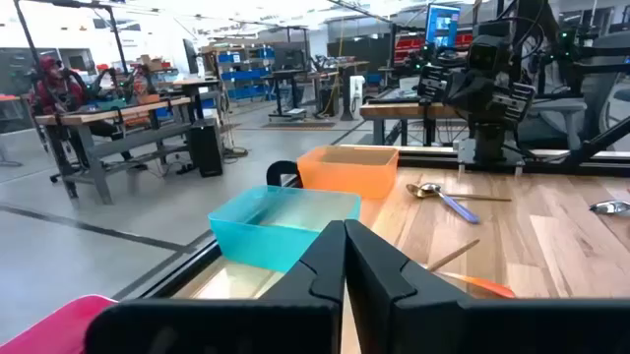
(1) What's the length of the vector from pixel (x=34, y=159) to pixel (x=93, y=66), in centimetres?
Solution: It comes to 183.3 centimetres.
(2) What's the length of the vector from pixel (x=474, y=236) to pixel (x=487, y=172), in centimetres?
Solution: It comes to 27.6 centimetres.
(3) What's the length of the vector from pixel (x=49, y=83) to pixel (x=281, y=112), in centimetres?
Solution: It comes to 341.0 centimetres.
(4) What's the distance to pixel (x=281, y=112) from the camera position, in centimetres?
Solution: Roughly 571.4 centimetres from the viewpoint.
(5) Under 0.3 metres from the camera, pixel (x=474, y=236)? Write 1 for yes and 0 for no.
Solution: 0
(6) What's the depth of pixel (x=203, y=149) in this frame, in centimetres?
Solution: It's roughly 362.1 centimetres from the lens.
